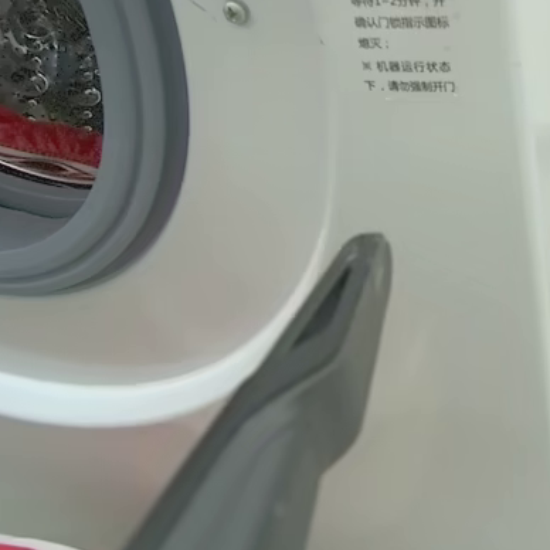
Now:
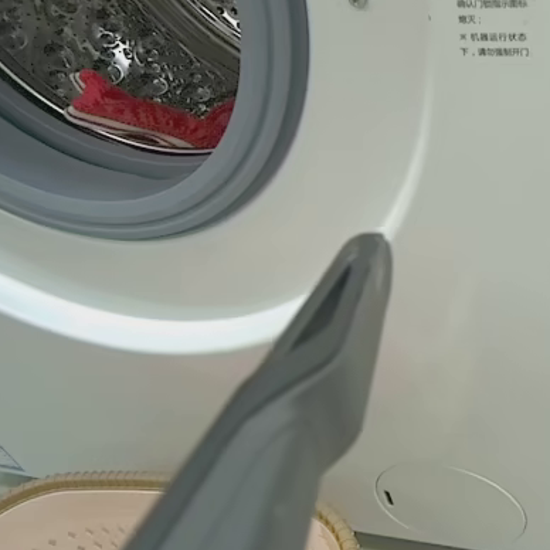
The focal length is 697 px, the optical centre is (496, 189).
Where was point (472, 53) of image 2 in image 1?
[381, 87]
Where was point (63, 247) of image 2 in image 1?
out of view
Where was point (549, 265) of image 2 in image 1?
[497, 344]
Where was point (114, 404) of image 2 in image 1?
[18, 471]
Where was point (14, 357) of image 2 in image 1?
out of view
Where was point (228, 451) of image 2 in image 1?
on the gripper
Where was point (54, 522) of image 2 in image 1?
out of view
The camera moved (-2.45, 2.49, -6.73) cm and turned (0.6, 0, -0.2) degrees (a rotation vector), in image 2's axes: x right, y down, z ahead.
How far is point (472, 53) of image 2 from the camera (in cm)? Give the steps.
Match in image 1: (381, 87)
Lens distortion: small
Without the rotation = (381, 87) rotated by (-0.6, 0, 0.2) degrees = (382, 94)
Disparity in x = 382 - 472 = -90 px
Pixels from centre = 382 - 496 = -114 px
Depth = (focal length · move right - pixels from centre · move ahead) / disparity = (697 · (-2.45) - (-114) · (-6.73)) / (-90) = (-1707.65 - 767.22) / (-90) = -2474.87 / (-90) = 27.5 cm
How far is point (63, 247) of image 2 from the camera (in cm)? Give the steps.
Match in image 1: out of view, so can't triangulate
Depth ≈ 42.3 cm
